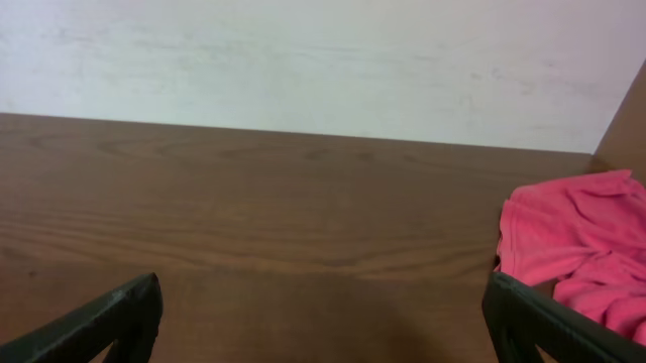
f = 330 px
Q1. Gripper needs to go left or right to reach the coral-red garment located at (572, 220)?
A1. Right

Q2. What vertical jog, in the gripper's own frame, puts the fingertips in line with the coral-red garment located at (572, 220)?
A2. 145 mm down

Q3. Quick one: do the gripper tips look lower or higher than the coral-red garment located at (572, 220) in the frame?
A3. Lower

